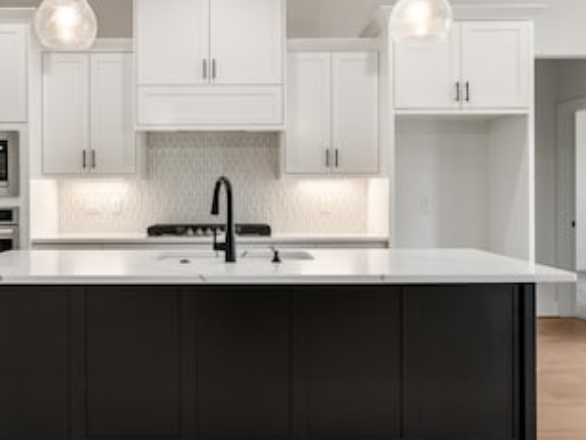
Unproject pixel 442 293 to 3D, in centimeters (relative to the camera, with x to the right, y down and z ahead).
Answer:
(58, 28, 289)

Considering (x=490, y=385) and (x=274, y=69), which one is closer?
(x=490, y=385)

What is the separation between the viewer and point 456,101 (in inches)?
195

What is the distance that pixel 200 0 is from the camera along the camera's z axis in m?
4.73

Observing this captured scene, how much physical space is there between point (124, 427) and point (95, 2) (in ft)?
11.9

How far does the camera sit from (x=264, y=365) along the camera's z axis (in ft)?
9.35

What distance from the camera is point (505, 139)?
5497 millimetres

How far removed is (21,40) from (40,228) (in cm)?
127

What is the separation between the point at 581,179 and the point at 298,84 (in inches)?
222

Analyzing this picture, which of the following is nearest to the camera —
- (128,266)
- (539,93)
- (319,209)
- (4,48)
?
(128,266)

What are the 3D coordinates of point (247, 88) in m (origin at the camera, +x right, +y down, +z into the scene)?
(-0.31, -0.88, 4.80)

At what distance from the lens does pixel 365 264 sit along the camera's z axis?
298 cm

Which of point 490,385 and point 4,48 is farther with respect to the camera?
point 4,48

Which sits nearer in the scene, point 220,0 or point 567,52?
point 220,0

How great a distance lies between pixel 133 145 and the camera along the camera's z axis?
16.0 feet

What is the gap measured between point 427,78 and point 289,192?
130 cm

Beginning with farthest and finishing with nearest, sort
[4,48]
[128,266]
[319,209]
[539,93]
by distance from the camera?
[539,93] → [319,209] → [4,48] → [128,266]

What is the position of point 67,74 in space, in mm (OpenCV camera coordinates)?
(-1556, -1000, 4824)

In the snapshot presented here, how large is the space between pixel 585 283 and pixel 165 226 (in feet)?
20.0

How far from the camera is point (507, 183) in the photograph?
5.44 m

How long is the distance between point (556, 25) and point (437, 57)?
4.18ft

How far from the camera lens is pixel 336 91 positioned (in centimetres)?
503

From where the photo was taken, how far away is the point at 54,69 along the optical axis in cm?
481
